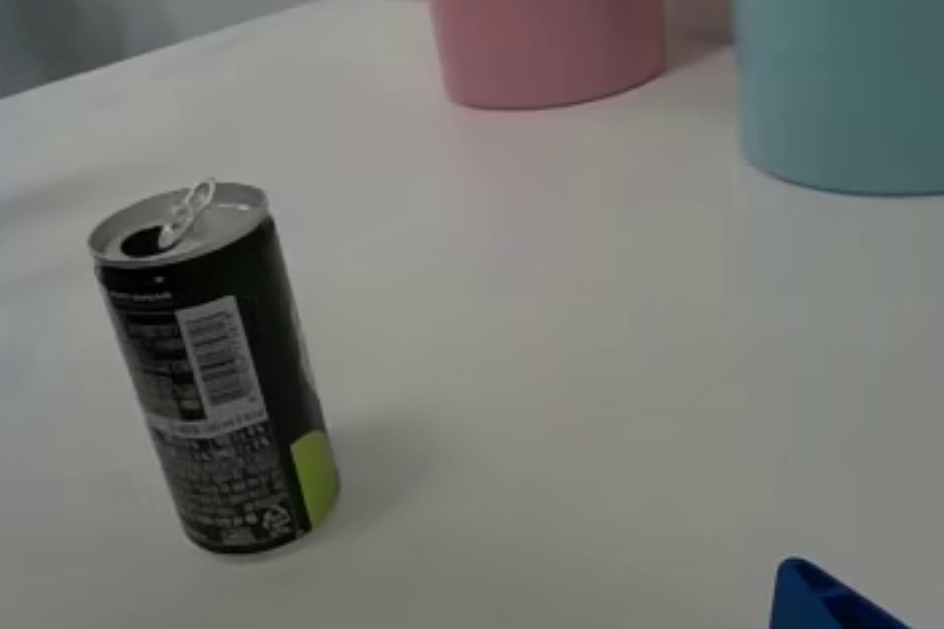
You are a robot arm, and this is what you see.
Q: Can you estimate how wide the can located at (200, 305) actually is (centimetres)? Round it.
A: Approximately 5 centimeters.
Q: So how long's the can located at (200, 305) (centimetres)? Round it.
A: Approximately 11 centimeters.
